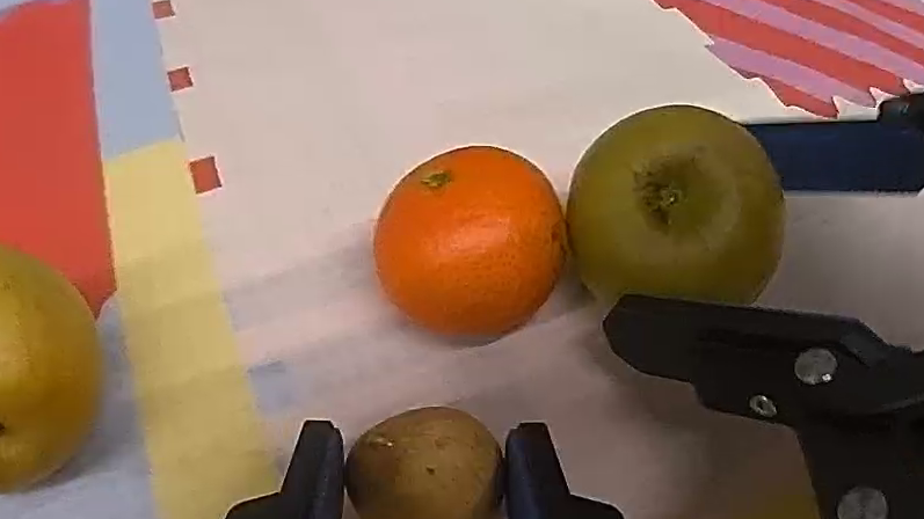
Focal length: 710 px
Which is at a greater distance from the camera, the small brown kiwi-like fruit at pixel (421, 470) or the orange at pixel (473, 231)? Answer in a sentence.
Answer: Between the small brown kiwi-like fruit at pixel (421, 470) and the orange at pixel (473, 231), the greater distance from the camera belongs to the orange.
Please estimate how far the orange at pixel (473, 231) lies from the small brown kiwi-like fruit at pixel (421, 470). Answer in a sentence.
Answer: The orange at pixel (473, 231) and the small brown kiwi-like fruit at pixel (421, 470) sit about 4.8 cm from each other.
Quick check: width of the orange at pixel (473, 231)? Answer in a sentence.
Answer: The true width of the orange at pixel (473, 231) is 3.9 cm.
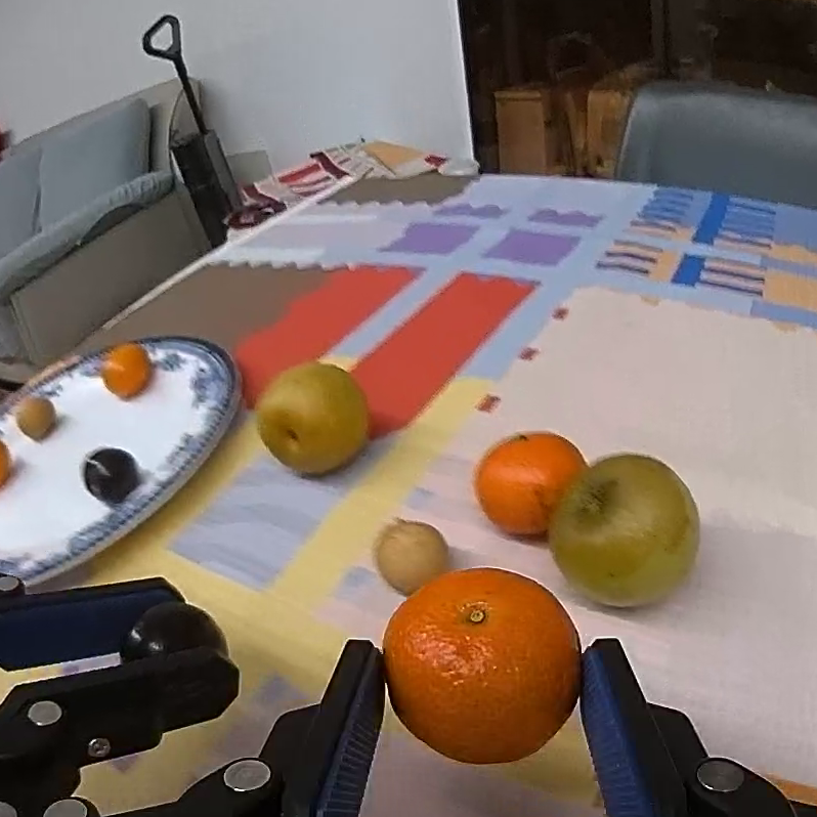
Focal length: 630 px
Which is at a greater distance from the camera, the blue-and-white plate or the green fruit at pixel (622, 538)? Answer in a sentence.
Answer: Between the blue-and-white plate and the green fruit at pixel (622, 538), the greater distance from the camera belongs to the blue-and-white plate.
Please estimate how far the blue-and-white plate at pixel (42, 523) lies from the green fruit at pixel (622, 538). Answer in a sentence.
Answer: The blue-and-white plate at pixel (42, 523) and the green fruit at pixel (622, 538) sit about 28.1 cm from each other.
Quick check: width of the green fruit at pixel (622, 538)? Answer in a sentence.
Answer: The true width of the green fruit at pixel (622, 538) is 4.8 cm.
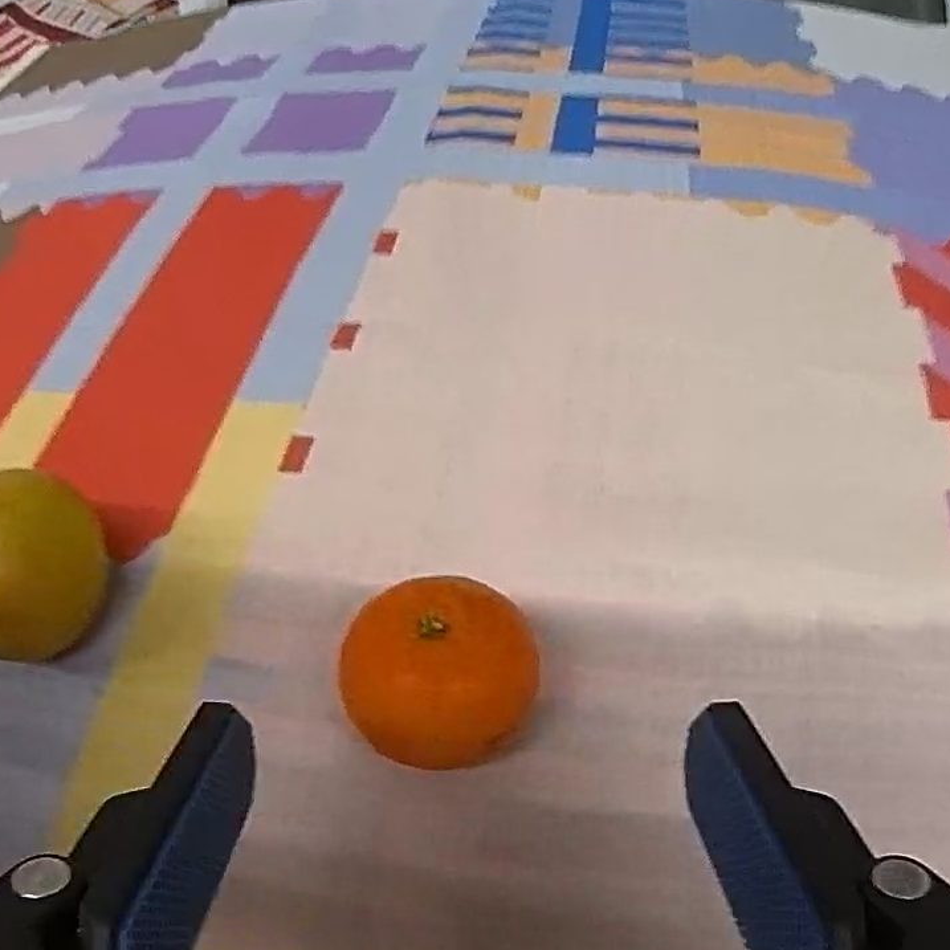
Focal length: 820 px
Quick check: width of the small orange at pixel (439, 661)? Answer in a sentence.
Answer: The true width of the small orange at pixel (439, 661) is 4.0 cm.
